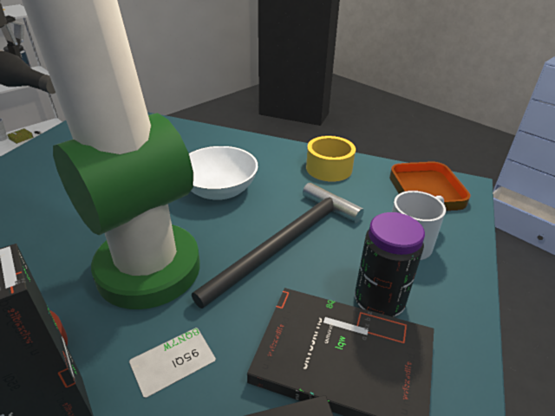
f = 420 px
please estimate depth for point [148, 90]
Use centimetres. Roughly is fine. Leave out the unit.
274
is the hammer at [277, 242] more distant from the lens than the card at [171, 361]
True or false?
true
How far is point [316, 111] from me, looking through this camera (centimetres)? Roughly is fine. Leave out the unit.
277
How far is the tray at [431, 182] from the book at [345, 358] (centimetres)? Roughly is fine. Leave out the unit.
44
